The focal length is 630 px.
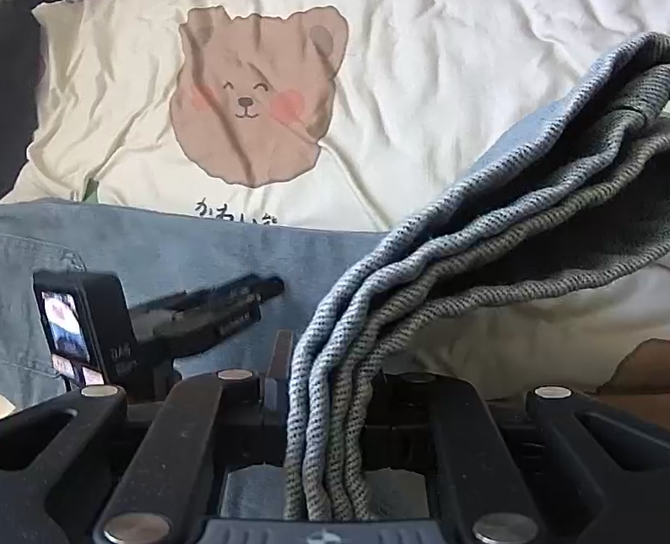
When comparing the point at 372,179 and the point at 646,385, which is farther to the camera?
the point at 372,179

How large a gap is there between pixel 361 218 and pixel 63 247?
0.354m

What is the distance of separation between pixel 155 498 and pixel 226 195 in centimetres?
53.1

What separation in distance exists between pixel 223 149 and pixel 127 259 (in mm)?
153

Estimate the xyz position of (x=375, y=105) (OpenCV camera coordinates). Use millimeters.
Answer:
(34, -140, 518)

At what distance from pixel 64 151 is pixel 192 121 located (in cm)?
20.2

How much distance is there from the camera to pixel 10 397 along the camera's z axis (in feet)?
2.154

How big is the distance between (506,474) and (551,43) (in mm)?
455

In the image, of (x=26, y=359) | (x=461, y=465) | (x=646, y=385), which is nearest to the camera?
(x=461, y=465)

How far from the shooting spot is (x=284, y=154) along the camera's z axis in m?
0.554

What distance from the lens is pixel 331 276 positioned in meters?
0.507

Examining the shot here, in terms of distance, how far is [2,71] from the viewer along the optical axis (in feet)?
2.222

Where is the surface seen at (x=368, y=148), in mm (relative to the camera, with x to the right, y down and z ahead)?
(28, -103, 516)

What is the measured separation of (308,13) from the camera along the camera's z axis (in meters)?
0.561

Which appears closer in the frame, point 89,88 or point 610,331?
point 610,331

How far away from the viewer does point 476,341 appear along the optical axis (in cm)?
44.8

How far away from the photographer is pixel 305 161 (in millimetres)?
545

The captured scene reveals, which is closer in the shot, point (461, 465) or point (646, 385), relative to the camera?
point (461, 465)

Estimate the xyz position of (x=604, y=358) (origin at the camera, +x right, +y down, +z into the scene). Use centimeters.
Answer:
(18.5, 6.3, 40.3)

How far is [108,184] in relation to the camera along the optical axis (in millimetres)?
658

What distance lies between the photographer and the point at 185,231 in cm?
58.4

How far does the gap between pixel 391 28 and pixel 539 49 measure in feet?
0.446

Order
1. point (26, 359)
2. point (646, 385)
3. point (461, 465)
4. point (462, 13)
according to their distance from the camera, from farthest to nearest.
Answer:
point (26, 359) → point (462, 13) → point (646, 385) → point (461, 465)
